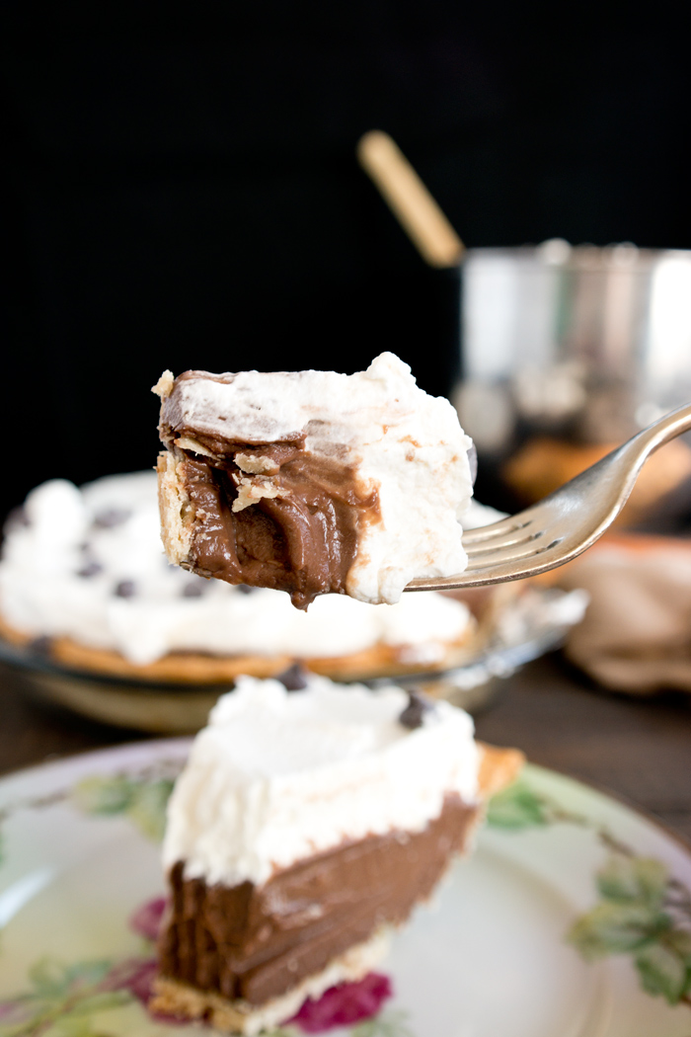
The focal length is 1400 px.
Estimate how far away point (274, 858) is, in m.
0.282
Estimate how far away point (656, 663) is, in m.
0.413
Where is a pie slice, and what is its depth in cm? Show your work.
Location: (309, 841)
Edge pixels: (166, 1009), (430, 701)
Apparent size = √((430 − 166)² + (1009 − 701)²) = 406 px
Actual size ≈ 8.5 cm
Distance from the camera = focal length × actual size / apparent size = 1400 × 8.5 / 406 = 29.3 cm
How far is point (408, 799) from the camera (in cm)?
30.2
